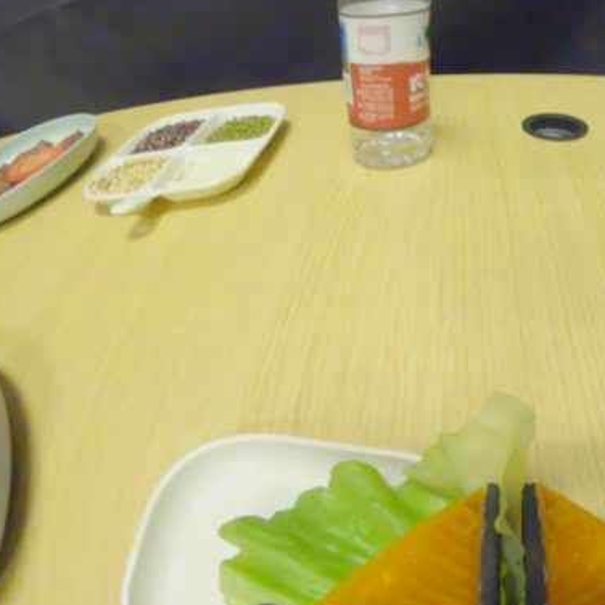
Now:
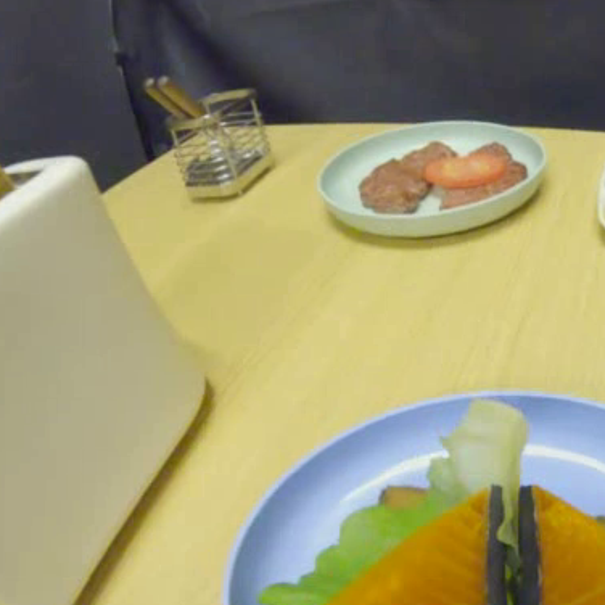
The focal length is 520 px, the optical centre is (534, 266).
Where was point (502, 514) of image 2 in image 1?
on the gripper
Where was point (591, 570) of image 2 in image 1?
on the gripper
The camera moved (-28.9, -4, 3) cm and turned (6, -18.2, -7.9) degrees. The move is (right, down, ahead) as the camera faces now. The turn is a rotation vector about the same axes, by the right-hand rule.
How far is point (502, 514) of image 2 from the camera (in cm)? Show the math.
Same point in image 1: it moves with the camera, so can't triangulate
Depth ≈ 12.0 cm
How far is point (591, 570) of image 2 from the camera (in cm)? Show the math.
Same point in image 1: it moves with the camera, so can't triangulate
Depth ≈ 9.2 cm
